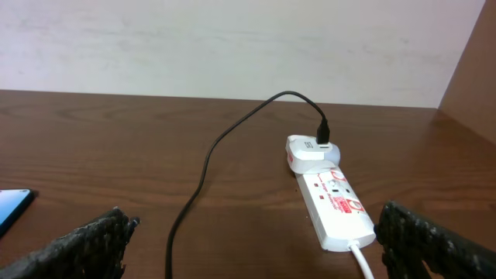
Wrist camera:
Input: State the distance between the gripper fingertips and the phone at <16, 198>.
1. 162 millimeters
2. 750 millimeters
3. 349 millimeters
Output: 3. 349 millimeters
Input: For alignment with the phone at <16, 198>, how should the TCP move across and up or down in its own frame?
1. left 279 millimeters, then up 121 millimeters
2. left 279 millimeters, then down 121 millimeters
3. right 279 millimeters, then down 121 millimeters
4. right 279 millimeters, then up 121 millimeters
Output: 2. left 279 millimeters, then down 121 millimeters
